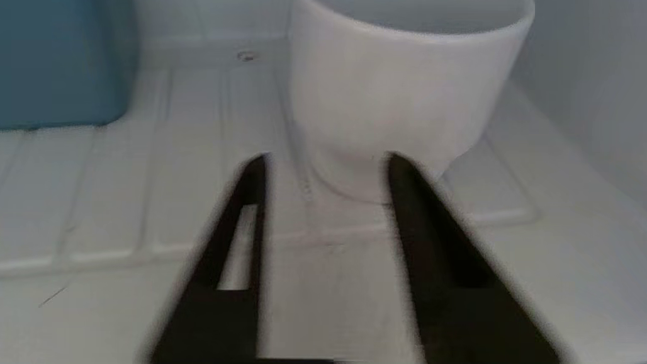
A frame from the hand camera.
### What's the depth of the surface at column 544, row 55 in this frame? [inches]
8.7

### What is the depth separation between the blue container located at column 16, row 41 and the surface at column 607, row 184, the farther of the two? [inches]
1.0

### Estimate the camera's range to the fridge floor located at column 343, row 295. [inches]
5.7

